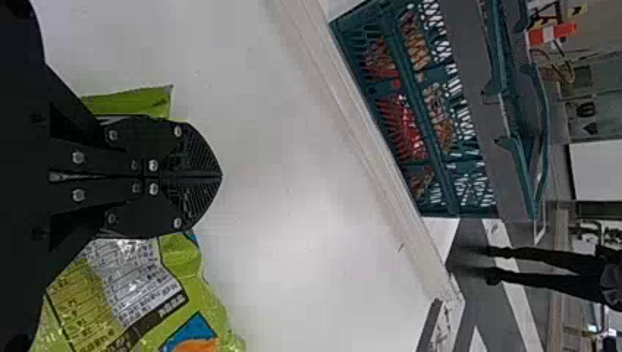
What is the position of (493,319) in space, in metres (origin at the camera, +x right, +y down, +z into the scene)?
(1.804, 1.468, 3.209)

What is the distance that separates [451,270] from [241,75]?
2.596m

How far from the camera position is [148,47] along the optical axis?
22.5 cm

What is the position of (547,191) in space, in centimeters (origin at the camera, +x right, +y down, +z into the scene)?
(456.1, 33.0, 621.4)

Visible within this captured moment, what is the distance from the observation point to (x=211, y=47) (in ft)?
0.855

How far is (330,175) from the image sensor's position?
35.7 centimetres

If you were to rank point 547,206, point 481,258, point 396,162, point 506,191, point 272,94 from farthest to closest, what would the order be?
point 547,206 → point 481,258 → point 396,162 → point 506,191 → point 272,94

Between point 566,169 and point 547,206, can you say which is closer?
point 547,206

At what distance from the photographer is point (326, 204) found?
1.147ft

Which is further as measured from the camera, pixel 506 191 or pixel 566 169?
pixel 566 169

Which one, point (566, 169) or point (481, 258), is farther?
point (566, 169)

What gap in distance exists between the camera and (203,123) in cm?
25.1

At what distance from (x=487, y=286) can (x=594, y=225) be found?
19.272 ft

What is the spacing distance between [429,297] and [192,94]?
1.526 ft

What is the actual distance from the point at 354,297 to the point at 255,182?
7.53 inches

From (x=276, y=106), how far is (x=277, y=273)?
15.8 cm

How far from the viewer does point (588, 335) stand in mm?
5453

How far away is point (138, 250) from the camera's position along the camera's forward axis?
0.201 meters

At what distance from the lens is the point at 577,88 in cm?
703.3

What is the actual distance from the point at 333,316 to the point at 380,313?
0.314ft

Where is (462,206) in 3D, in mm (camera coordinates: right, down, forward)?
(194, 42, 419)

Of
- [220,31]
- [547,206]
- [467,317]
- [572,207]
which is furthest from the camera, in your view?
[572,207]

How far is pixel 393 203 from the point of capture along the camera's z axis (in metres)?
0.415
